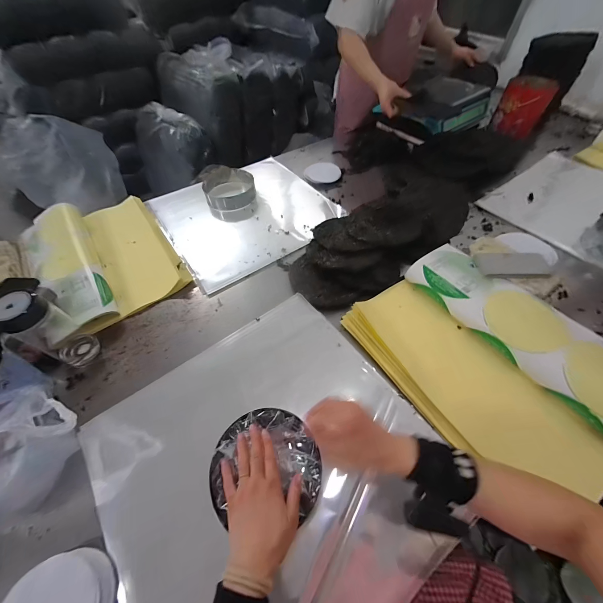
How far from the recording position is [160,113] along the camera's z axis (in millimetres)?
1757

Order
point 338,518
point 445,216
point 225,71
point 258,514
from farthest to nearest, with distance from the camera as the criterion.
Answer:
point 225,71 > point 445,216 > point 338,518 > point 258,514

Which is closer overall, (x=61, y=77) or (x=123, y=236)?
(x=123, y=236)

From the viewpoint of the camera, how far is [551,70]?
110.9 cm

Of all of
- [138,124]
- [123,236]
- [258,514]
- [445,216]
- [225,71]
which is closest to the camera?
[258,514]

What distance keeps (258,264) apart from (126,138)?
7.326 ft

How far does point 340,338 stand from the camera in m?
0.596

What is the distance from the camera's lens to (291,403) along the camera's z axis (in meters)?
0.569

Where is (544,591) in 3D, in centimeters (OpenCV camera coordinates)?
(65.1, 77.5, 70.5)

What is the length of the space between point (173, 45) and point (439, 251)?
101.04 inches

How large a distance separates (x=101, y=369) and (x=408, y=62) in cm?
159.4

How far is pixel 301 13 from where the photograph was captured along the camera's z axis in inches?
60.99

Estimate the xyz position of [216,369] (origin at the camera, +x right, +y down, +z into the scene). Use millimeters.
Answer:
(-194, 154, 599)

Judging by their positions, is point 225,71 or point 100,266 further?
point 225,71

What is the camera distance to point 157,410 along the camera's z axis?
0.562 m

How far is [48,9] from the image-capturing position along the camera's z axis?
1.502 meters

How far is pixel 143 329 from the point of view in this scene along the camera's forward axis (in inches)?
25.46

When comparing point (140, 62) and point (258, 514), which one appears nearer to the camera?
point (258, 514)

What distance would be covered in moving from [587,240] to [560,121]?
38.95 inches

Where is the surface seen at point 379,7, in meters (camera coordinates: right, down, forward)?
(0.264, -0.999, 0.895)

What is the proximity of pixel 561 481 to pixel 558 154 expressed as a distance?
4.022 feet

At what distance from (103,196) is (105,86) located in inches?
31.63

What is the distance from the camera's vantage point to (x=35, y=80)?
160.4cm
